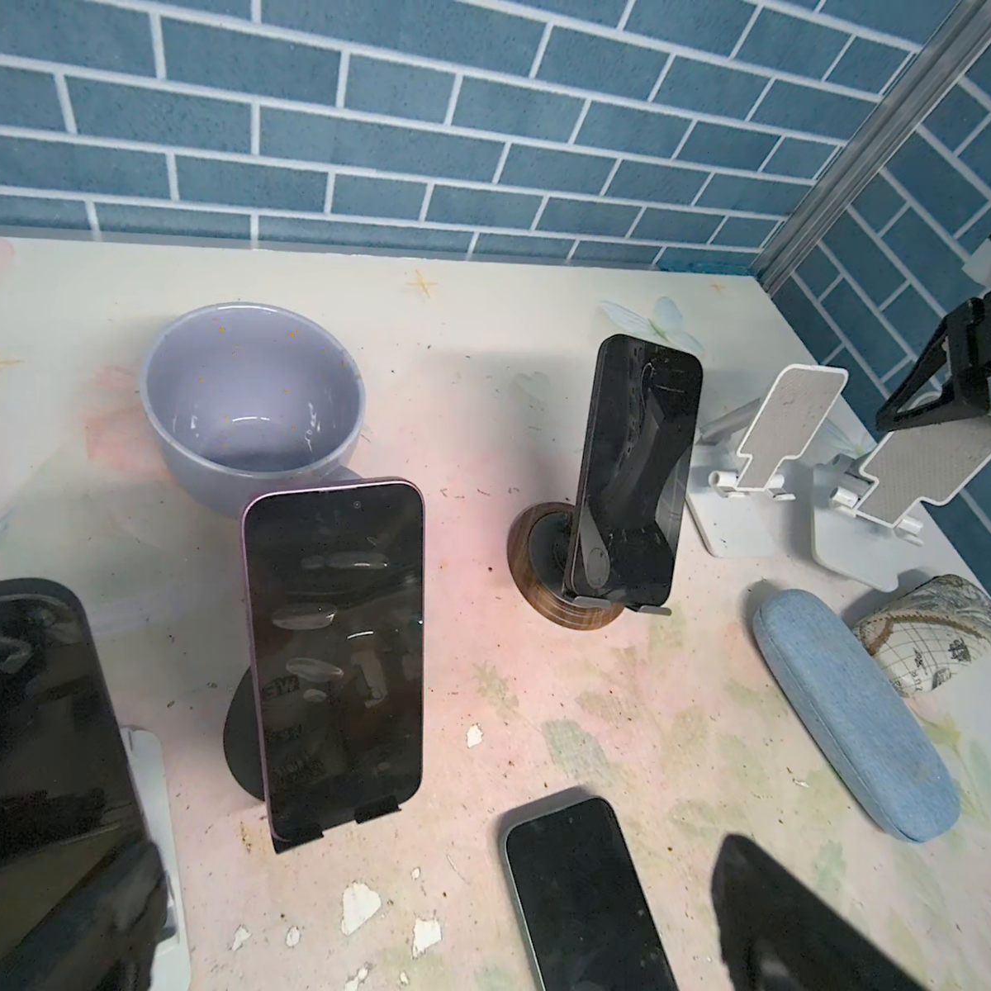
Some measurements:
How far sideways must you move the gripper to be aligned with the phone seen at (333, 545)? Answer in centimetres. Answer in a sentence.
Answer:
Laterally, the phone seen at (333, 545) lies away from the gripper tips by 3.6 centimeters to the left.
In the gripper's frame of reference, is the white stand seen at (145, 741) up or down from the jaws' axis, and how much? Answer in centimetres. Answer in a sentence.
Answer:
In gripper coordinates, the vertical correction needed to align with the white stand seen at (145, 741) is 11.9 centimeters down.
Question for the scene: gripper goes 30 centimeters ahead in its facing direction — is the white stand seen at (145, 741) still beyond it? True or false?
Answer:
false
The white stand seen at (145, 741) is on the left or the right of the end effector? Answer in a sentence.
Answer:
To grasp the white stand seen at (145, 741), the jaws have to slide left.
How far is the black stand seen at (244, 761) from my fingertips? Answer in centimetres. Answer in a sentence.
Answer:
The Euclidean distance from the gripper fingertips to the black stand seen at (244, 761) is 22.0 centimeters.
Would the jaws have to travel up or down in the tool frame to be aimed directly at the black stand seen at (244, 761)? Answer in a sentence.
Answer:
In gripper coordinates, the vertical direction toward the black stand seen at (244, 761) is down.
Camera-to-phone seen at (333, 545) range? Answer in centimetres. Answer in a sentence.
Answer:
The depth of the phone seen at (333, 545) is 21.1 centimeters.
